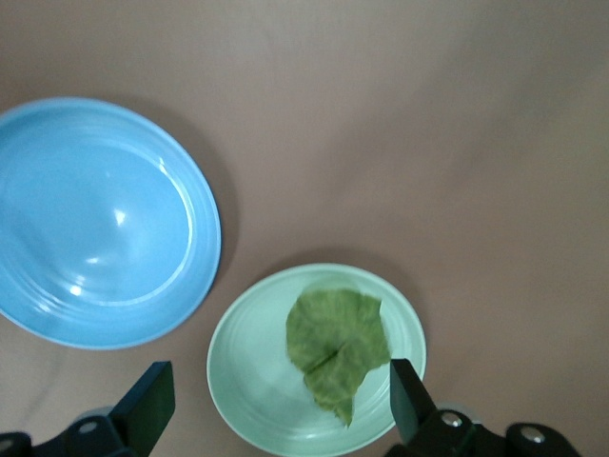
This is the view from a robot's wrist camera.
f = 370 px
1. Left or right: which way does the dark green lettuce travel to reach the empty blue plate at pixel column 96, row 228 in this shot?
left
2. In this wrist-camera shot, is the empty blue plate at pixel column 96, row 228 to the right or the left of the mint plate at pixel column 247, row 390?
left
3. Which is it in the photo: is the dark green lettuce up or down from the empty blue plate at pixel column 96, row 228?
down
